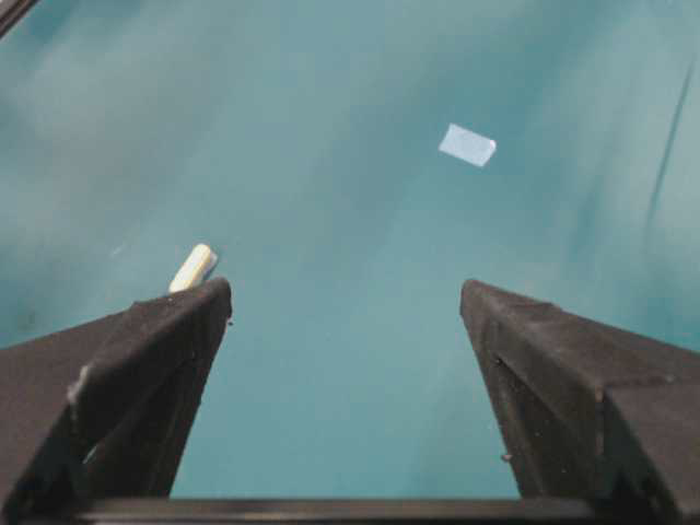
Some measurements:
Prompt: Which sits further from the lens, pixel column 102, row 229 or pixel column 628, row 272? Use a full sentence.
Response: Given pixel column 628, row 272 and pixel column 102, row 229, the farther one from the lens is pixel column 628, row 272.

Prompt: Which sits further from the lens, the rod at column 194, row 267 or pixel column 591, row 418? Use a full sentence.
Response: Given pixel column 591, row 418 and the rod at column 194, row 267, the farther one from the lens is the rod at column 194, row 267.

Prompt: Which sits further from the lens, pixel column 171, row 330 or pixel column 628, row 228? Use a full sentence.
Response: Given pixel column 628, row 228 and pixel column 171, row 330, the farther one from the lens is pixel column 628, row 228.

